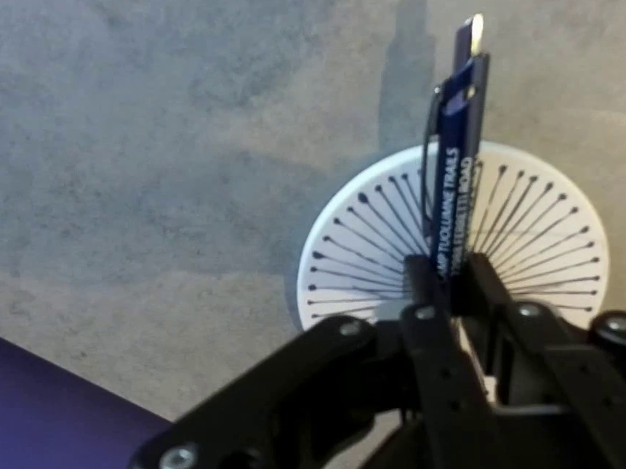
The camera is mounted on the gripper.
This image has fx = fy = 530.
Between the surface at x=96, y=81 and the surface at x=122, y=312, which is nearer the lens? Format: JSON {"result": "surface at x=96, y=81"}
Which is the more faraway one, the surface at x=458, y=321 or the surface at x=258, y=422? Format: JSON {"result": "surface at x=458, y=321"}
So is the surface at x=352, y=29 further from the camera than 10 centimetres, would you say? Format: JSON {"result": true}
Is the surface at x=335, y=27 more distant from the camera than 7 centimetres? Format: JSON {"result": true}
